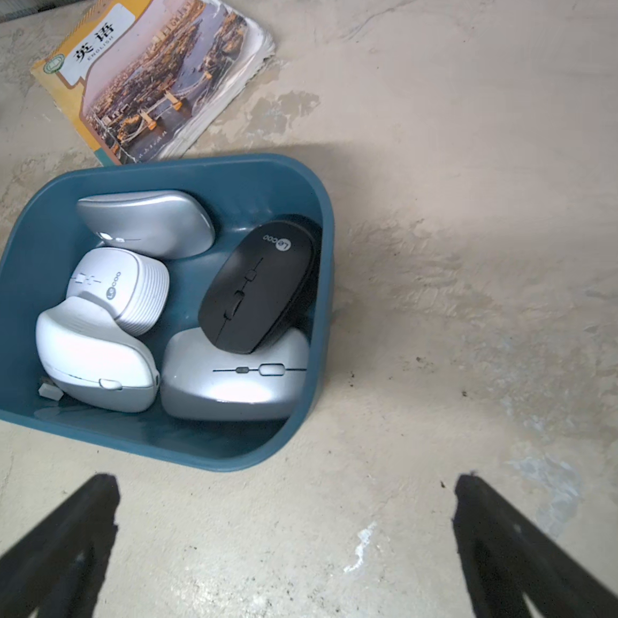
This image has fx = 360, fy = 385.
> Verify: width of the white mouse @ (100,365) > 4 centimeters? Answer yes or no.
yes
